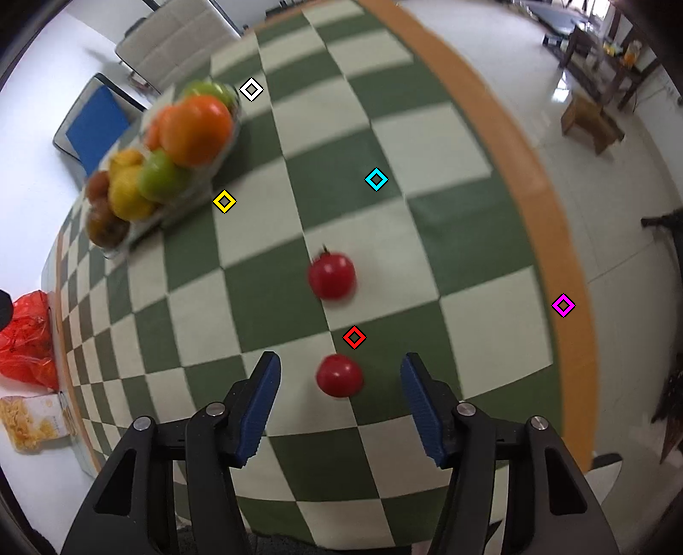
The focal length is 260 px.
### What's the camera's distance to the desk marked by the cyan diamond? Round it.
The distance between the lens and the desk marked by the cyan diamond is 20 cm.

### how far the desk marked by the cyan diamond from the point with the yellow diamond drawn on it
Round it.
Measured in 3D, the distance from the desk marked by the cyan diamond to the point with the yellow diamond drawn on it is 15 cm.

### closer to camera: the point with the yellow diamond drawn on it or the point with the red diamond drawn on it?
For the point with the yellow diamond drawn on it versus the point with the red diamond drawn on it, closer to the camera is the point with the red diamond drawn on it.

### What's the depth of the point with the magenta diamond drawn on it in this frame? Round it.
The range from the camera to the point with the magenta diamond drawn on it is 15 cm.

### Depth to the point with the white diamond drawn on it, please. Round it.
The point with the white diamond drawn on it has a depth from the camera of 24 cm.

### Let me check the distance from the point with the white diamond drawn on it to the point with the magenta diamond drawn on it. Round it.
The point with the magenta diamond drawn on it lies at a distance from the point with the white diamond drawn on it of about 40 cm.

